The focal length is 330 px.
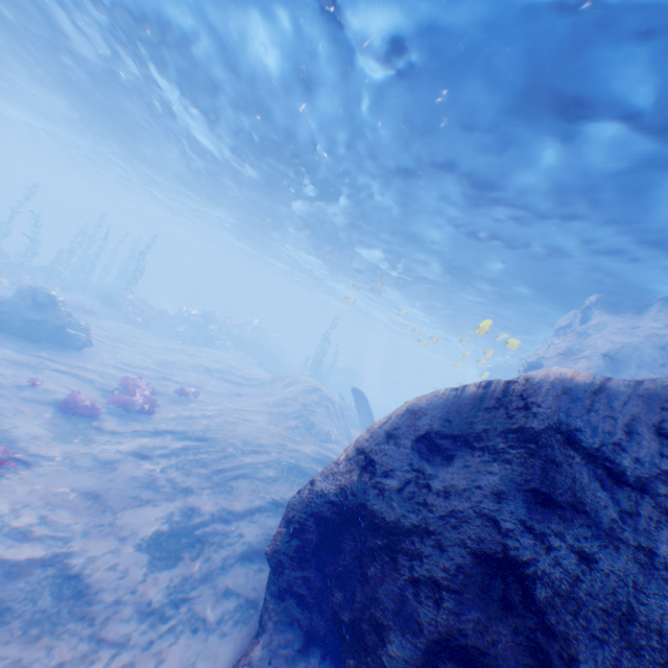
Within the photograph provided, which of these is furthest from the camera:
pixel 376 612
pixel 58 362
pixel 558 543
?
pixel 58 362

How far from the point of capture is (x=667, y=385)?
324cm

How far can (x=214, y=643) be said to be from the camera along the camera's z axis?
5258mm

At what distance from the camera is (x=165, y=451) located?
999 centimetres

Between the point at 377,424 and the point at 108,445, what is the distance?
8679mm

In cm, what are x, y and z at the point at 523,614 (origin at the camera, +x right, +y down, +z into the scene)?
(172, 255, 304)

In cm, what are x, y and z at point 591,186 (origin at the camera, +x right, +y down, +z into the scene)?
(717, -412, 931)

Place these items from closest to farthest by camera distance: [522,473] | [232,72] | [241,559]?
[522,473] → [241,559] → [232,72]

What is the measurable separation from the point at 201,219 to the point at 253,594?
40.4m

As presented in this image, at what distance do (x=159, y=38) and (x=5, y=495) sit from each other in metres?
14.5

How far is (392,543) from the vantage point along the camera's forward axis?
13.2 ft

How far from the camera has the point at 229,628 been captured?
549 centimetres

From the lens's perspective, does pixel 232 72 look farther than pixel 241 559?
Yes

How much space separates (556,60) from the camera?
265 inches

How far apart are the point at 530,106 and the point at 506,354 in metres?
27.4

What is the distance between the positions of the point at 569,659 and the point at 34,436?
457 inches

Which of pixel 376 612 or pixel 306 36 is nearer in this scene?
pixel 376 612

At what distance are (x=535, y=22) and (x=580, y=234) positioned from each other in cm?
732

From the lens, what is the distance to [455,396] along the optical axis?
4.72 meters

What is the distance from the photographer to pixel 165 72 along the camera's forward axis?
13.5 metres

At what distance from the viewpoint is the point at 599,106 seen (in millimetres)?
7219

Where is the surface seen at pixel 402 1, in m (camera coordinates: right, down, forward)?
(1.44, -6.98, 7.01)

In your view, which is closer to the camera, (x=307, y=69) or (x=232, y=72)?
(x=307, y=69)
